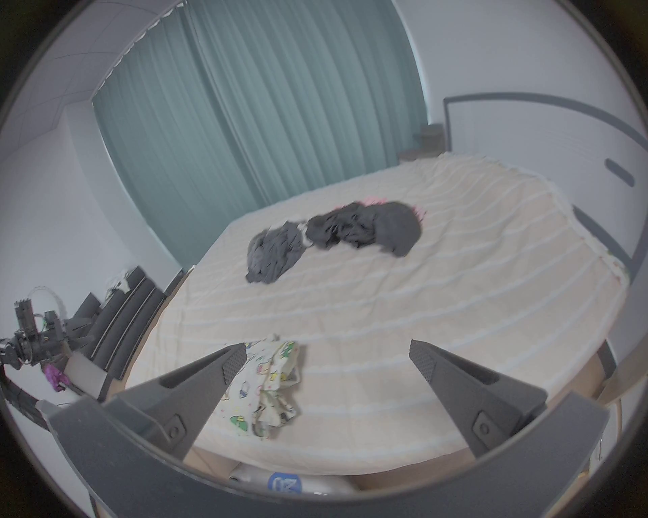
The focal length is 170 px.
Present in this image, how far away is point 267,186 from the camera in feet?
5.098

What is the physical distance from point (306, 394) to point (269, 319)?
0.233 m

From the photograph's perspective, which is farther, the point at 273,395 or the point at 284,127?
the point at 284,127

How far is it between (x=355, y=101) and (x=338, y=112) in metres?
0.171

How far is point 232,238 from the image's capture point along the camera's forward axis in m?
1.122

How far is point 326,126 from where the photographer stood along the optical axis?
4.116 feet

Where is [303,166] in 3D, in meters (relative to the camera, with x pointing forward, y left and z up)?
(1.464, 0.178, 0.834)

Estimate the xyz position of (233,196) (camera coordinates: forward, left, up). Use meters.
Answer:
(1.601, 0.915, 0.640)

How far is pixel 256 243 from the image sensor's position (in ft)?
2.085

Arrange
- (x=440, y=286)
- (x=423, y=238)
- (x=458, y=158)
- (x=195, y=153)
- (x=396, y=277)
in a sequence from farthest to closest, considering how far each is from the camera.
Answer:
(x=195, y=153), (x=458, y=158), (x=423, y=238), (x=396, y=277), (x=440, y=286)

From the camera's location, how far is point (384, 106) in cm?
115.3

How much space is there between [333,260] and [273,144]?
133.4cm

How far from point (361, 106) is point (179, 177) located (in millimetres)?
1908

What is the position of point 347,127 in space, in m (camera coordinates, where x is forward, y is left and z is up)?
(1.264, -0.206, 1.113)

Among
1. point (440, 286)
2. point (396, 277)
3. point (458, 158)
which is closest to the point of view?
point (440, 286)

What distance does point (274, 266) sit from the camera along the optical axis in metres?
0.586

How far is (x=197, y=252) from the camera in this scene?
205.0 cm

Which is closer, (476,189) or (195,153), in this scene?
(476,189)

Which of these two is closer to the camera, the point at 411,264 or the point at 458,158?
the point at 411,264

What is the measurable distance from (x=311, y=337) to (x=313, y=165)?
148.6cm

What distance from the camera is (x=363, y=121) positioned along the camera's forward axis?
4.031ft

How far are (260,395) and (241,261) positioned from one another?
65.3cm

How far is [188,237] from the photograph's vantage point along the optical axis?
189.2 centimetres
